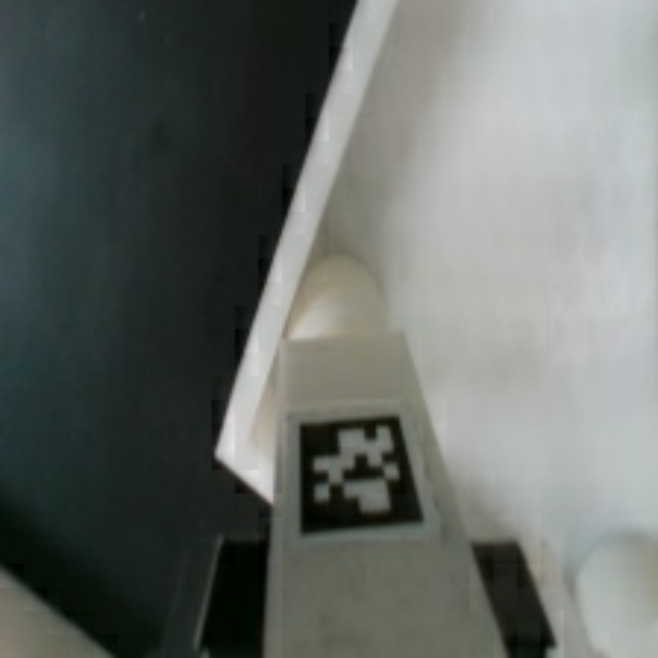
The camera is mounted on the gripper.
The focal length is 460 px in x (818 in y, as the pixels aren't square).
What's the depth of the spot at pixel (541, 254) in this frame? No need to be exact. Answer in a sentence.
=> The camera is 14 cm from the spot at pixel (541, 254).
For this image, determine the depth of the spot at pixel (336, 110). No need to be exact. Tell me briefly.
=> 10 cm or so.
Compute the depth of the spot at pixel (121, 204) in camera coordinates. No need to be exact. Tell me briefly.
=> About 14 cm from the camera.
